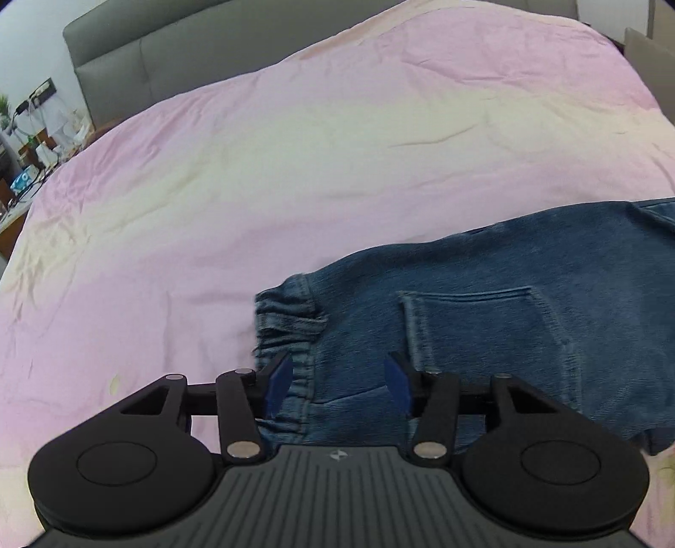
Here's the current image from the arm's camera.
Q: Taking depth into account, what's the distance between the point at (325, 134) and the point at (212, 280) (cm)? Number only.
A: 27.3
Q: From where this photo was taken, how far away is the grey headboard seen at (136, 54) (cm)? Number only.
A: 71.6
Q: Which of these two is further from the camera: the pink sheet seen at (294, 168), the point at (401, 228)?
A: pink sheet seen at (294, 168)
